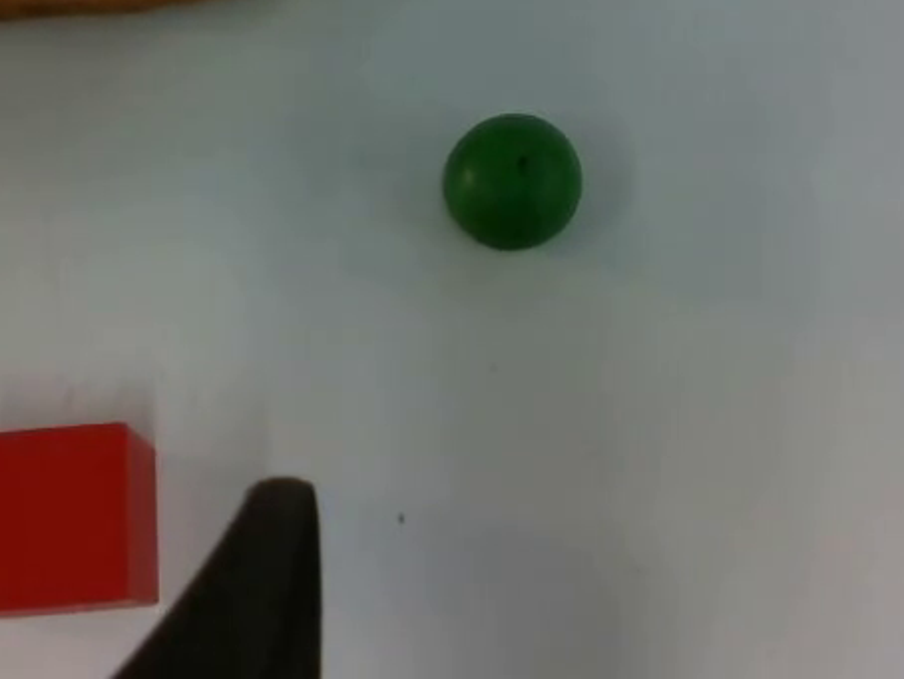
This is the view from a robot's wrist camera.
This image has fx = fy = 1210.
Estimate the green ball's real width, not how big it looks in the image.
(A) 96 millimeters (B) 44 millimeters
(B) 44 millimeters
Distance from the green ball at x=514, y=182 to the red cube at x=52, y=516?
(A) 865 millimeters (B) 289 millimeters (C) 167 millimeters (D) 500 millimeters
(C) 167 millimeters
